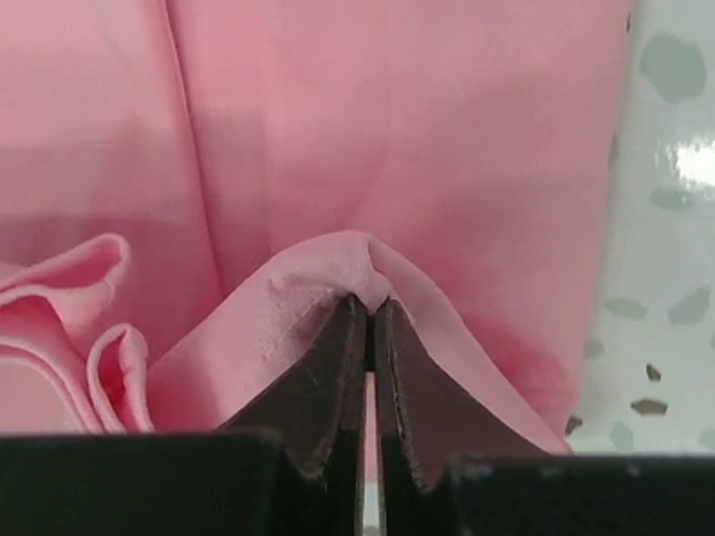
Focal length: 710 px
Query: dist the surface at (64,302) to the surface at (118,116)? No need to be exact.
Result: Approximately 6 cm.
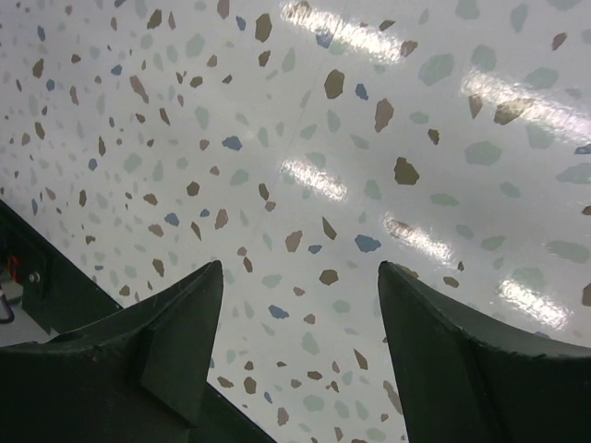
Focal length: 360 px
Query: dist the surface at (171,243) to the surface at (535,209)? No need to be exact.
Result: Approximately 30 cm.
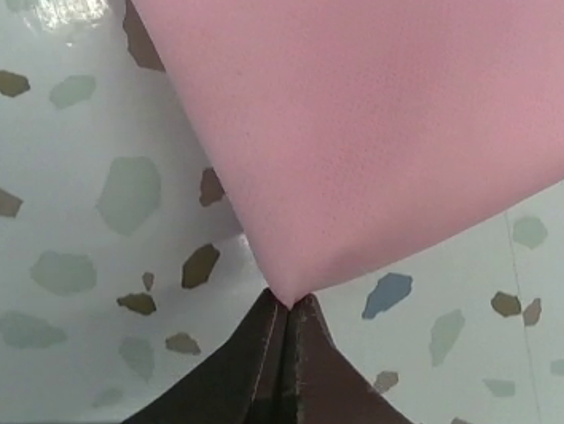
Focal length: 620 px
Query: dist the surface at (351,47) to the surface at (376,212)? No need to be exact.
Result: Approximately 4 cm.
